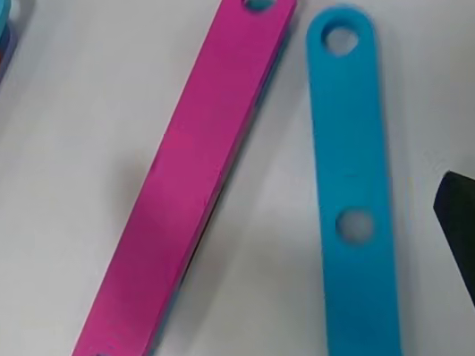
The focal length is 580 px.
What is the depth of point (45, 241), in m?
0.182
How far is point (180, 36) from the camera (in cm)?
17.5
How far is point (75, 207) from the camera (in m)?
0.180
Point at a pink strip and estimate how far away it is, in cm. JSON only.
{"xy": [182, 187], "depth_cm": 15.9}
